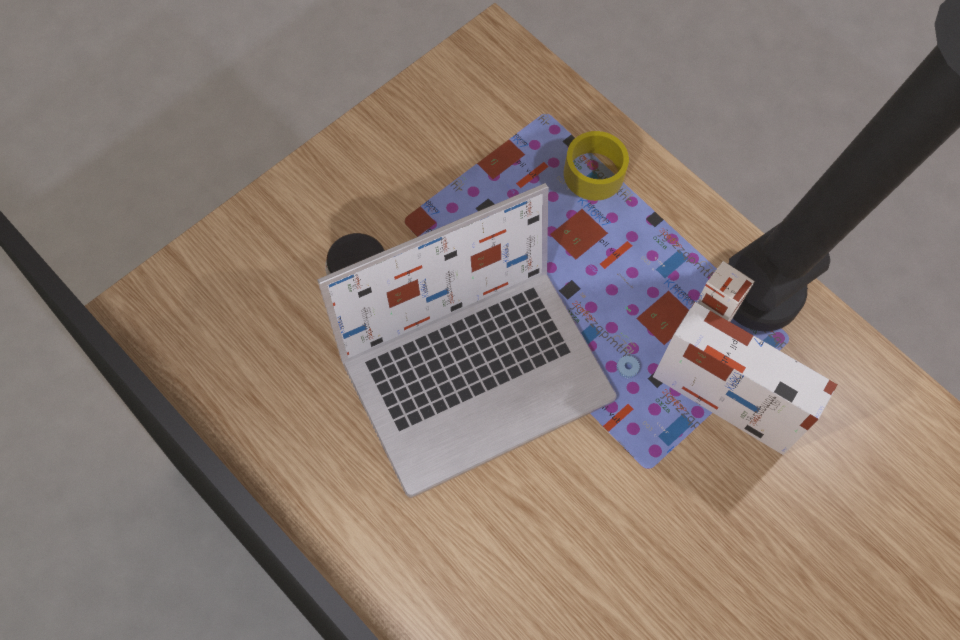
From this vantage point, how far off is the box at (x=743, y=379)?
A) 11.70 m
B) 5.72 m
C) 1.37 m
D) 2.80 m
Answer:
C
Quick one: depth of the gear at (x=625, y=371)?
A) 0.95 m
B) 3.85 m
C) 1.51 m
D) 2.41 m
Answer:
C
Range to the laptop at (x=463, y=343)?
A) 1.52 m
B) 1.00 m
C) 2.31 m
Answer:
A
How far from the gear at (x=625, y=371) is the laptop at (x=463, y=343)?
A) 0.39 m
B) 0.23 m
C) 0.13 m
Answer:
B
Tell me how far into the scene pixel (x=611, y=247) sits, measured from the camera.
A) 1.60 m
B) 2.42 m
Answer:
A
Given 3 m, is pixel (x=754, y=402) nearer the camera than that?
A) Yes
B) No
Answer:
A
Out of pixel (x=881, y=446) and pixel (x=49, y=514), which is closer in?
A) pixel (x=49, y=514)
B) pixel (x=881, y=446)
Answer:
B
